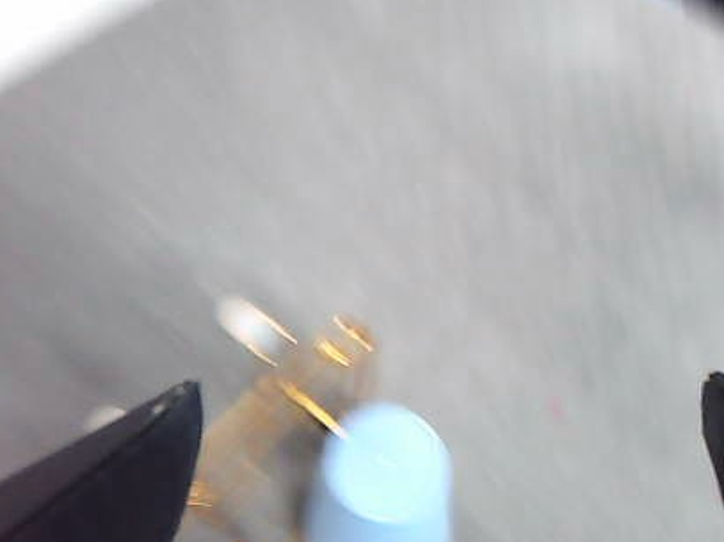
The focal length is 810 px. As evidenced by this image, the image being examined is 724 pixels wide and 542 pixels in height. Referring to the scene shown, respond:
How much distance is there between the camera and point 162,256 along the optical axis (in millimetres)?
631

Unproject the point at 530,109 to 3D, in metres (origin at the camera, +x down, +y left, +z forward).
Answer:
(-0.150, -0.155, 0.729)

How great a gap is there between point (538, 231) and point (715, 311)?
6.13 inches

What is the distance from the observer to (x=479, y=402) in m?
0.577

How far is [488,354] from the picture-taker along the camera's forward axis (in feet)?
1.960

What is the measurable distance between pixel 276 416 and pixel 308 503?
64 mm

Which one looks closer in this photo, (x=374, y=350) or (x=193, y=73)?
(x=374, y=350)

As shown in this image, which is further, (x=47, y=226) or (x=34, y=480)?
(x=47, y=226)

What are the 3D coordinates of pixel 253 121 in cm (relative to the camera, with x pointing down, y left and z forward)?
(-12.9, 9.3, 70.5)

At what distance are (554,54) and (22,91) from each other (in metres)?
0.475

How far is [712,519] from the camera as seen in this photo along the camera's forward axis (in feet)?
1.758

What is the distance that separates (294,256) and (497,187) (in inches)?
7.21

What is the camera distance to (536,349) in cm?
60.1

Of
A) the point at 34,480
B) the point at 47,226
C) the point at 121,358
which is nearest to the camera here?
the point at 34,480

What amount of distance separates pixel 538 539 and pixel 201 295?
0.294 metres

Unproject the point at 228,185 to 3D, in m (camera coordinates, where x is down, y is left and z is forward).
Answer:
(-0.070, 0.107, 0.669)

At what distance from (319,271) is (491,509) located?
0.719ft

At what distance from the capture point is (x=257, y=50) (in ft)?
2.454

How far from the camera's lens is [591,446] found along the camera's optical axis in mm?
562

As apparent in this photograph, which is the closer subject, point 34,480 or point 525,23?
point 34,480

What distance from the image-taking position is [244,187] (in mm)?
668

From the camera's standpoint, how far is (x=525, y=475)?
55.0 centimetres

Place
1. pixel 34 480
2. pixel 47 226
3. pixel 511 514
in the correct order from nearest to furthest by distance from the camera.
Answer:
pixel 34 480 < pixel 511 514 < pixel 47 226
